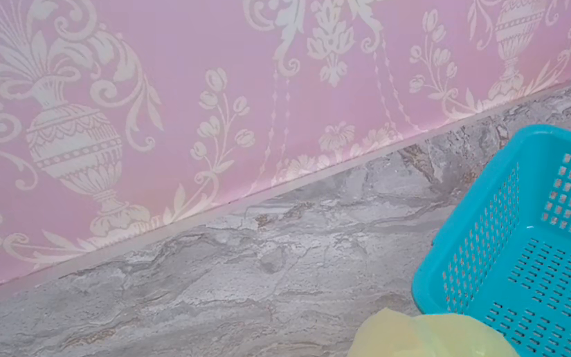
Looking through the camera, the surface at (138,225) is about 23.7in away.
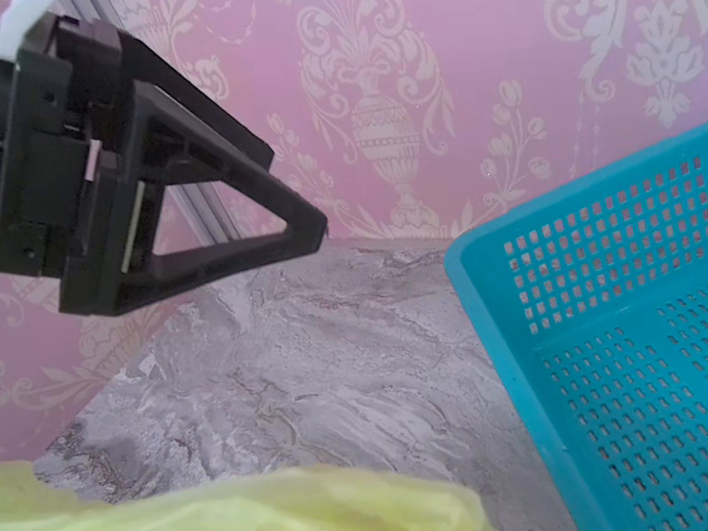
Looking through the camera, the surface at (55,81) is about 7.3in away.
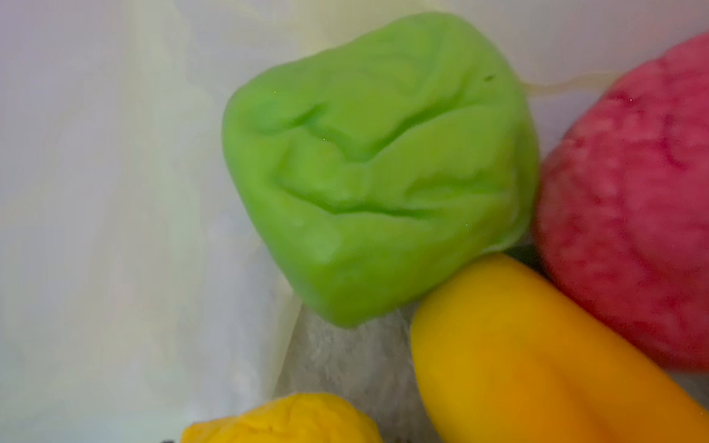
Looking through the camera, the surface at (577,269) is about 4.0in away.
